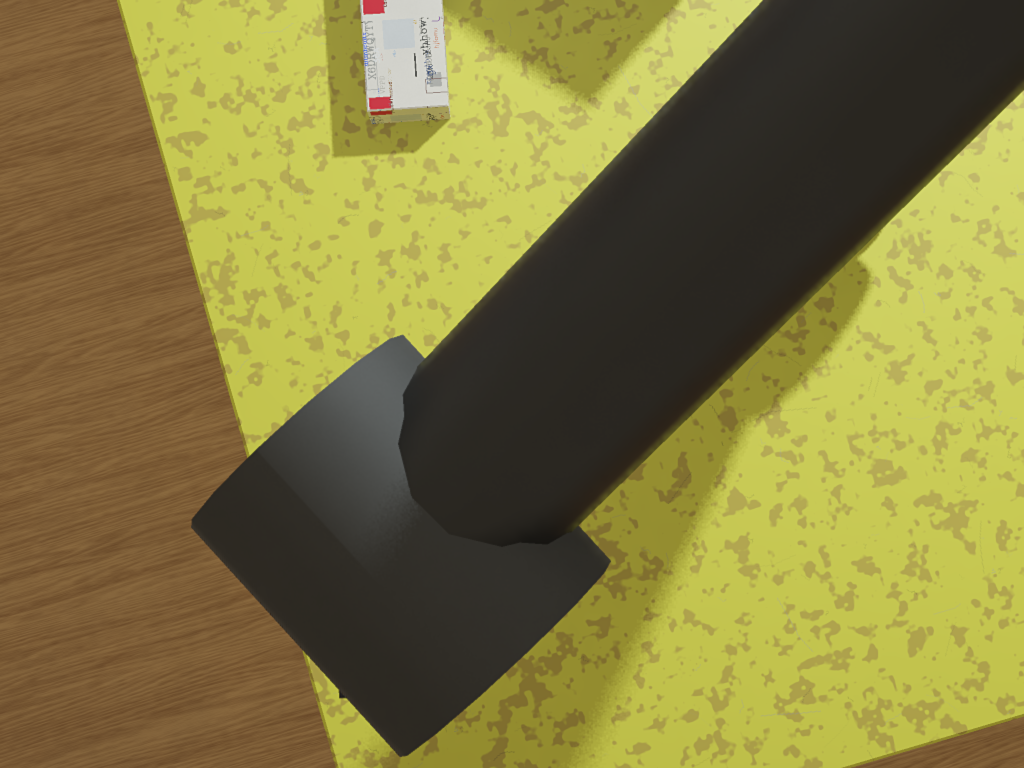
Tell me the distance between the camera and the surface at (743,728). ~1.130 meters
What distance is the surface at (371,19) from the camera at? ~1.110 meters
Could you estimate how far the surface at (427,86) is from the camera? ~1.108 meters
Is the surface at (441,43) more remote from the camera than the surface at (710,180)? yes
Can you measure the surface at (674,693) to the surface at (427,86)? ~0.388 meters
